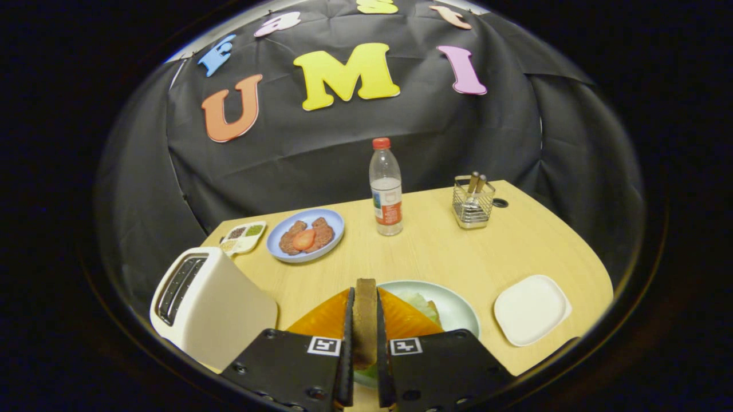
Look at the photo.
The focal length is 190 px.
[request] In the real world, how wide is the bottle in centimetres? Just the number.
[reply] 5.9
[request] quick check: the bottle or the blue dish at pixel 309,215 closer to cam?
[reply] bottle
